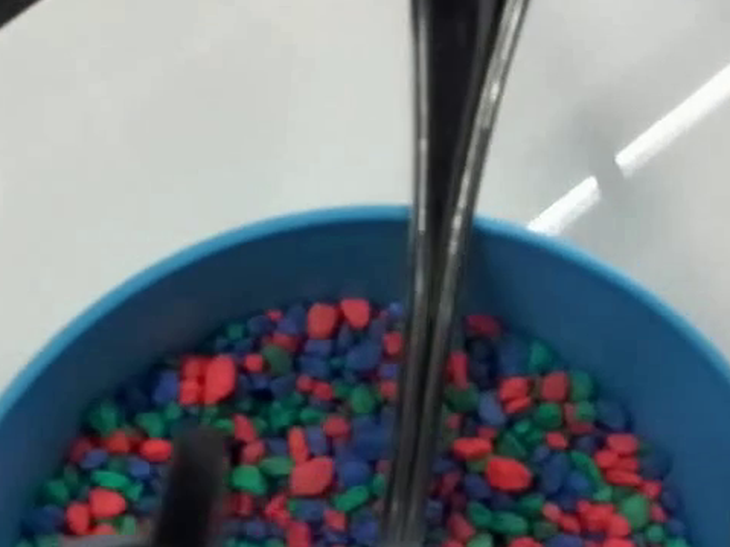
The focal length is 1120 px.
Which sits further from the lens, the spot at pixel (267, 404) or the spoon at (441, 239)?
spot at pixel (267, 404)
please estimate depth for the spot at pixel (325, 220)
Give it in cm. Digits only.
20.3
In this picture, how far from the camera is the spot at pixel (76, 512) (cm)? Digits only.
21.0
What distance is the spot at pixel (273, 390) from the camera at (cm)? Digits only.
22.7
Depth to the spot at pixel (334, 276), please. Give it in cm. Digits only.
22.0
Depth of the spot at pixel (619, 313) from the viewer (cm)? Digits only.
21.8
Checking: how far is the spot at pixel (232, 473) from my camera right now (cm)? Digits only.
23.0
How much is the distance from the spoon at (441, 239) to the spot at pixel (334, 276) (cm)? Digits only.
3.7
